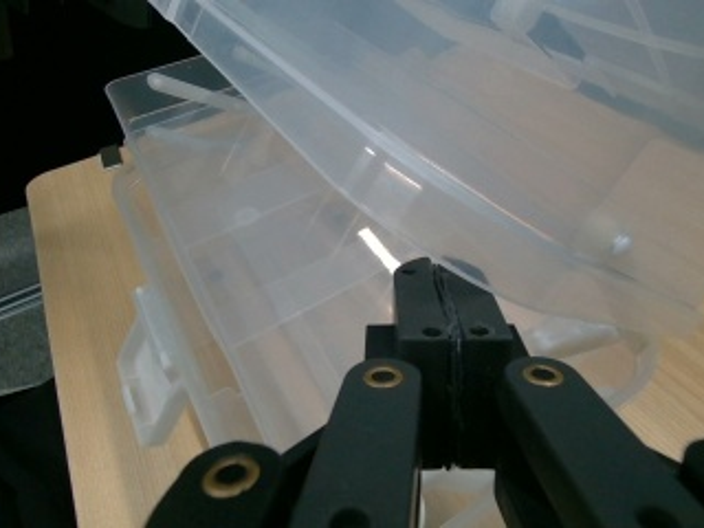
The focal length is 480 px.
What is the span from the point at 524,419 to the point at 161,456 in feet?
0.973

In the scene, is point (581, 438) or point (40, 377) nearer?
point (581, 438)

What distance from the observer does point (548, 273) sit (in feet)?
0.326

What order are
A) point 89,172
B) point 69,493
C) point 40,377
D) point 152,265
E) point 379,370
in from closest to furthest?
1. point 379,370
2. point 152,265
3. point 69,493
4. point 89,172
5. point 40,377

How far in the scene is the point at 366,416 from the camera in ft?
0.206

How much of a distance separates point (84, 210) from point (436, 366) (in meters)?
0.516

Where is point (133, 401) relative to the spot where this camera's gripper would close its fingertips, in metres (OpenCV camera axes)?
(-0.136, 0.068, 0.158)

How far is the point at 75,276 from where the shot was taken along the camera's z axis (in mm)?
435

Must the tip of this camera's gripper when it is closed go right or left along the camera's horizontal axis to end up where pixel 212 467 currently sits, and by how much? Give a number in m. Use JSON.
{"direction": "left", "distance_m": 0.035}

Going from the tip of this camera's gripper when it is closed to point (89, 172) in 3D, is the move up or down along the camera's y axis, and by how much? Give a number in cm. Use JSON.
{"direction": "up", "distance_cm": 10.8}

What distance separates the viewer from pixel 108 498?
29.1 centimetres

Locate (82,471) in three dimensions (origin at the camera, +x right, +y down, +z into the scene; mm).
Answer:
(-163, 127, 305)

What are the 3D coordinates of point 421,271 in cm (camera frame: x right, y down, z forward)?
(1.7, 0.2, 11.7)

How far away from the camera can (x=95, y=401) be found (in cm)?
34.1

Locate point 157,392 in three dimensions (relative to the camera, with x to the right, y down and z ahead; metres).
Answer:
(-0.099, 0.066, 0.255)

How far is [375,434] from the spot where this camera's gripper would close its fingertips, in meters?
0.056

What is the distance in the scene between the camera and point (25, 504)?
319 millimetres

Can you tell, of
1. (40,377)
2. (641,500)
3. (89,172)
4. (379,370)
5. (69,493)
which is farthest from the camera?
(40,377)

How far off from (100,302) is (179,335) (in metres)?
0.202

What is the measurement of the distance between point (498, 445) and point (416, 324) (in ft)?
0.080

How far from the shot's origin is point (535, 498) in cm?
6.4

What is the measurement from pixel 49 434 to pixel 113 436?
0.116 m

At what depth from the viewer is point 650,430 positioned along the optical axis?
0.888 feet

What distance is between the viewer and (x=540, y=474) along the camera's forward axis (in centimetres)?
5.7

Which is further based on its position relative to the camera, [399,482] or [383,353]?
[383,353]

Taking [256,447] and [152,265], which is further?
[152,265]

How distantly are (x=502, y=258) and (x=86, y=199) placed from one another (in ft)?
1.719
